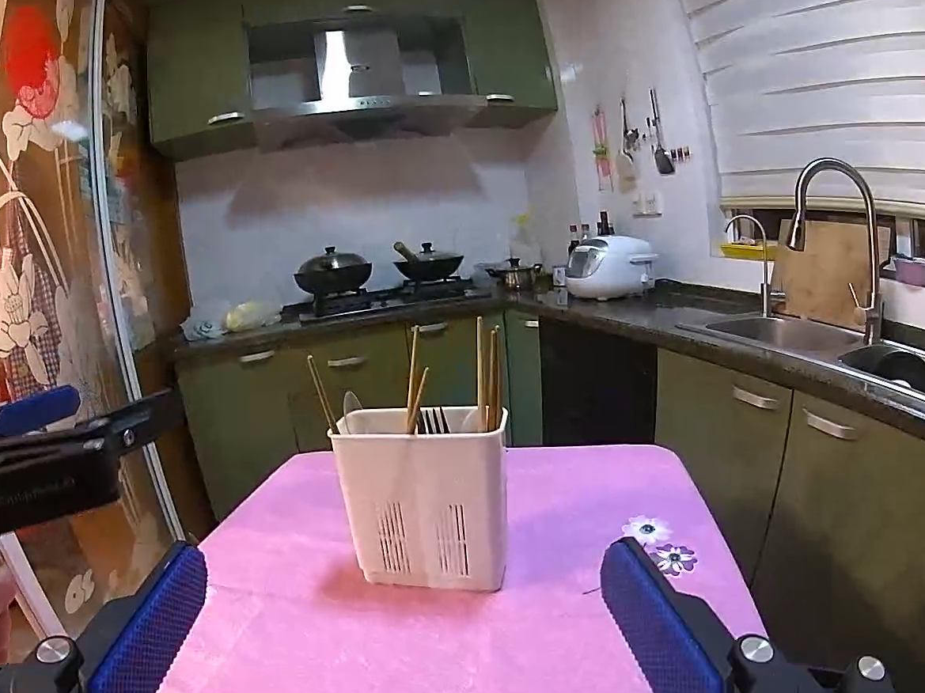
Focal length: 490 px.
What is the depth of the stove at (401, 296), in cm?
209.7
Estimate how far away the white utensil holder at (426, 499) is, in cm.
41.7
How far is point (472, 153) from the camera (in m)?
2.18
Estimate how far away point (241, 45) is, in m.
1.47
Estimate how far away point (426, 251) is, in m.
2.02
